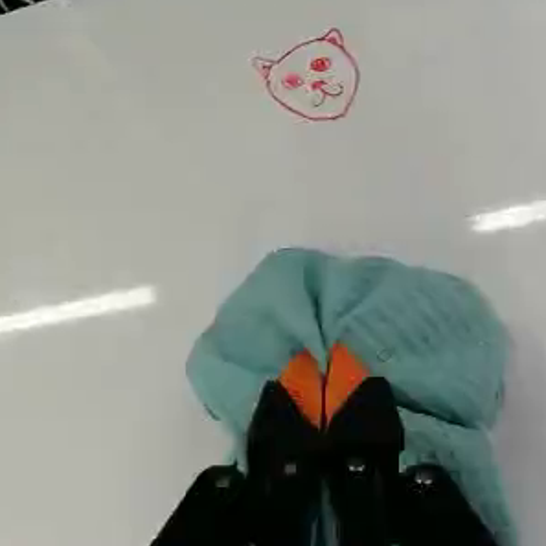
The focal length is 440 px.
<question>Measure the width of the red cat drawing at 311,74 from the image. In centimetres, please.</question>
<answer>7.2 centimetres</answer>
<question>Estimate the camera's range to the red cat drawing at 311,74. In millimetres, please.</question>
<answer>354 millimetres</answer>
